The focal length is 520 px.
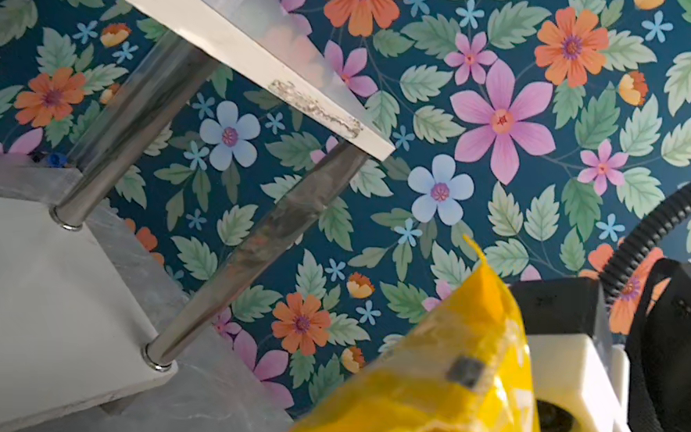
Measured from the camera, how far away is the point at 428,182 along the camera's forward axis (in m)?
0.728

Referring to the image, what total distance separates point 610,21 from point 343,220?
430 mm

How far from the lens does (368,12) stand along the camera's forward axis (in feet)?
2.375

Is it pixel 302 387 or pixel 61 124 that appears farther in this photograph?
pixel 302 387

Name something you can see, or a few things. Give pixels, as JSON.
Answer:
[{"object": "chrome posts", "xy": [125, 137]}]

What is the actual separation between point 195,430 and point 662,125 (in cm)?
65.9

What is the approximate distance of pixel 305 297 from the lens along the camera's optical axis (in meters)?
0.799

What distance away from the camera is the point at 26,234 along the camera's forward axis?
513 millimetres

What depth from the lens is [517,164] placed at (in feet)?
2.262

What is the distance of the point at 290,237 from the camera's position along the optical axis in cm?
46.7

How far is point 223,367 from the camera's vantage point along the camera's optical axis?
708 millimetres

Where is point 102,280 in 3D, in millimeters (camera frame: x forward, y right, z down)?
(544, -231, 62)

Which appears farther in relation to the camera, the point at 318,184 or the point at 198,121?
the point at 198,121

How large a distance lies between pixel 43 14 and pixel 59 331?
327 millimetres

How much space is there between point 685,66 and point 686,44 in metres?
0.025

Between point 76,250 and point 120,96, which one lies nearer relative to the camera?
point 76,250

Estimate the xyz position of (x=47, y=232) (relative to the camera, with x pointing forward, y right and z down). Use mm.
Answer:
(535, -275, 18)

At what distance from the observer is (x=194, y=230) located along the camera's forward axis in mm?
836
